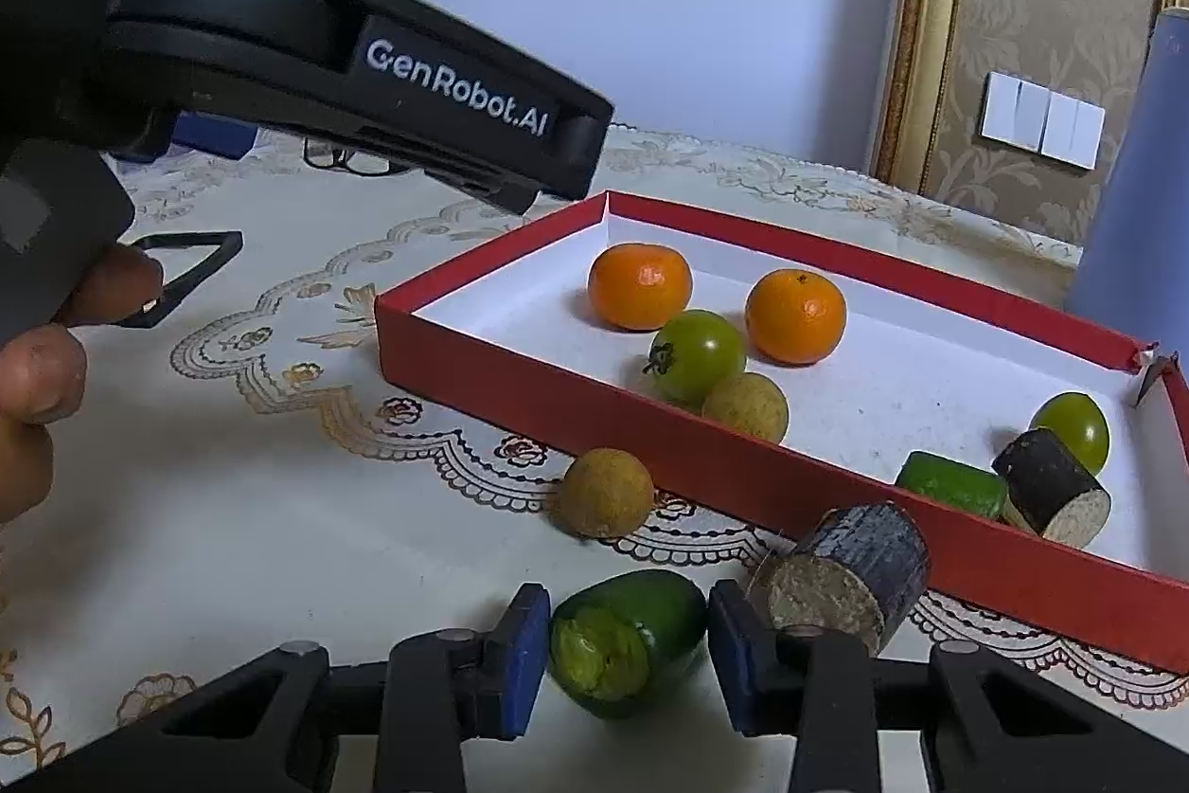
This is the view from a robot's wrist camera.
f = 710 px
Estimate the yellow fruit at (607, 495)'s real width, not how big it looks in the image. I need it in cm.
Probably around 3 centimetres.
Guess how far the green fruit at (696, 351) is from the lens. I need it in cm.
I'd say 24 centimetres.
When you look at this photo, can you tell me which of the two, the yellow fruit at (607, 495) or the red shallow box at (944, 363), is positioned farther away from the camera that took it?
The farther one is the red shallow box.
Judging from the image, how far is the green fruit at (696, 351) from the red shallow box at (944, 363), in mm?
Somewhere around 141 millimetres.
